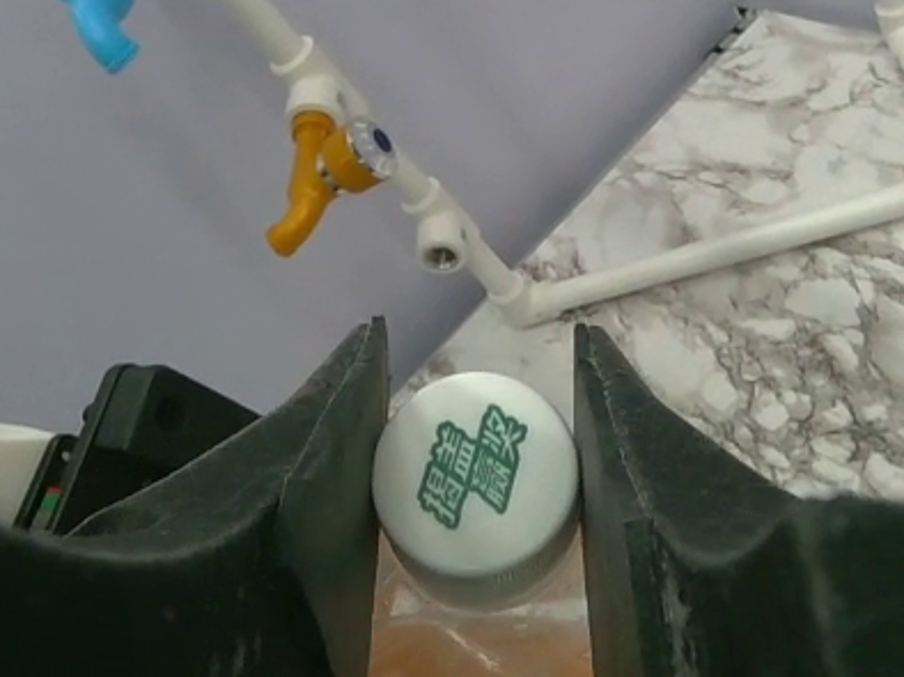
To pick up the white cap at column 476, row 485, how wide is it across? No need to be exact. Reply in plain English. A gripper closing on the white cap at column 476, row 485 needs an opening of about 3 cm.
